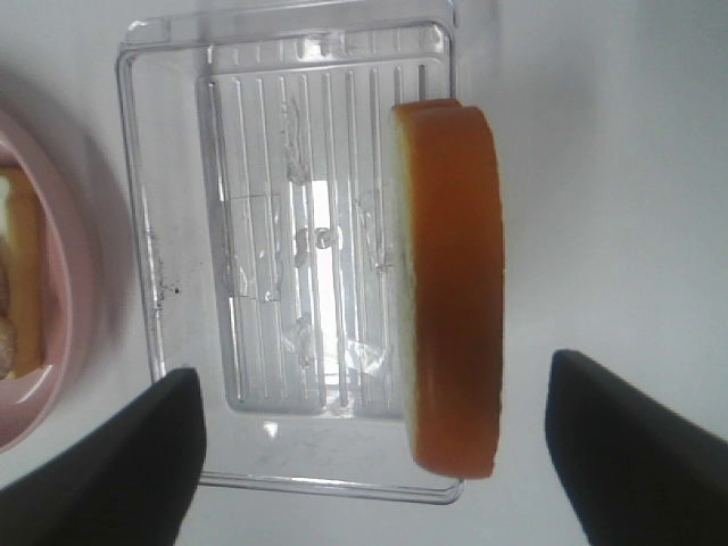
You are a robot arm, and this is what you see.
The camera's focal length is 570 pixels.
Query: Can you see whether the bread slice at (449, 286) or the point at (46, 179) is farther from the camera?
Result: point at (46, 179)
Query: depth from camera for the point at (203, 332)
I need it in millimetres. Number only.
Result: 297
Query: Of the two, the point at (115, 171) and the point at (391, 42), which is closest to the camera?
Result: point at (391, 42)
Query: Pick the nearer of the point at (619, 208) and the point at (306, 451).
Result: point at (619, 208)
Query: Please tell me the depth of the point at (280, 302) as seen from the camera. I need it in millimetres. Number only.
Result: 283
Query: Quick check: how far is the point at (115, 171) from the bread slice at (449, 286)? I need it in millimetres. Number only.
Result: 229
